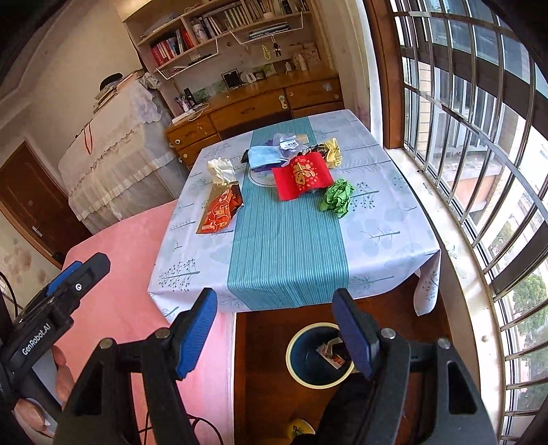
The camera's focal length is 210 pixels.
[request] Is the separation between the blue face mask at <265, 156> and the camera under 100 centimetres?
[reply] yes
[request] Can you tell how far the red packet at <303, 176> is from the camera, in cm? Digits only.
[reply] 43.6
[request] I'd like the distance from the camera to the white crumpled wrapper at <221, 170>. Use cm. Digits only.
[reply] 52.6
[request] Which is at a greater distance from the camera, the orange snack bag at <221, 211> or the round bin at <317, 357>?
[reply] round bin
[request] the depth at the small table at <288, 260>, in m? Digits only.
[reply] 0.381
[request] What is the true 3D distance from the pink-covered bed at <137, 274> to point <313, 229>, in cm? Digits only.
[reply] 69.2
